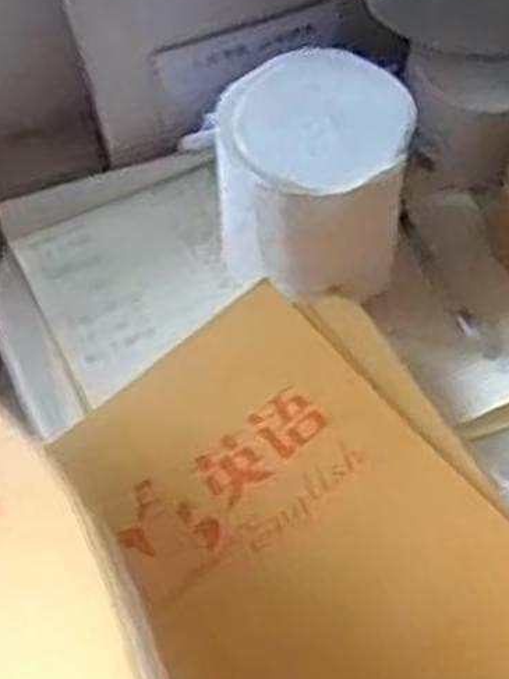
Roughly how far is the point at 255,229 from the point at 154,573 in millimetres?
174

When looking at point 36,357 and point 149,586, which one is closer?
point 149,586

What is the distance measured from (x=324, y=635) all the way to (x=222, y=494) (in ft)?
0.27

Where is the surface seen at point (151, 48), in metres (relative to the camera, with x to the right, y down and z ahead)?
(-0.054, -0.154, 0.579)

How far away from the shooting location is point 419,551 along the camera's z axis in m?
0.49

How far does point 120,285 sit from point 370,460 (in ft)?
0.58

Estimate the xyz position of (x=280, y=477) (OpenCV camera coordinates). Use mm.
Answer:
(13, 67, 507)

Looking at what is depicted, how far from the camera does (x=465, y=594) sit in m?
0.48

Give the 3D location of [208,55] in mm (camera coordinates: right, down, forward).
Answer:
(-24, -154, 590)

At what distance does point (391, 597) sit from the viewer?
0.48 metres

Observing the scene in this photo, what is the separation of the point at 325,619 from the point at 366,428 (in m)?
0.10

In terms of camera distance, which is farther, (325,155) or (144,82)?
(144,82)

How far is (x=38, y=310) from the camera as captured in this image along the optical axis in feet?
1.92

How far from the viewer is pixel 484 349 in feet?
1.86

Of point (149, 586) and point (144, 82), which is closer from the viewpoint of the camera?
point (149, 586)

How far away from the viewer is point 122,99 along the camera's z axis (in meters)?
0.58

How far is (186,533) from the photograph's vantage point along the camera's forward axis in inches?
19.45

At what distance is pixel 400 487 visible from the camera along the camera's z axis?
1.649 ft

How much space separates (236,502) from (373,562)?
7.1 centimetres

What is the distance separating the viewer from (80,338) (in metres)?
0.58

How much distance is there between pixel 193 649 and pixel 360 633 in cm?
7.6
